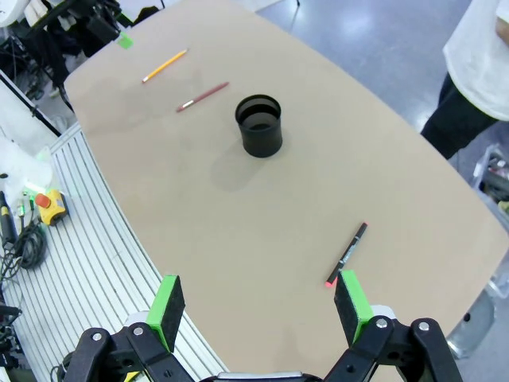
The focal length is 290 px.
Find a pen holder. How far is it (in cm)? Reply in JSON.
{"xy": [258, 111], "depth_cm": 55.0}
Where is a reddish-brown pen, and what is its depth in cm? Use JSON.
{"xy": [212, 91], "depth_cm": 65.3}
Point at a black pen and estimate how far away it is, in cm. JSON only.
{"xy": [343, 258], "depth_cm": 48.0}
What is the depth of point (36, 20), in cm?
113.8
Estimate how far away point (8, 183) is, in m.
0.65
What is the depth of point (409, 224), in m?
0.49
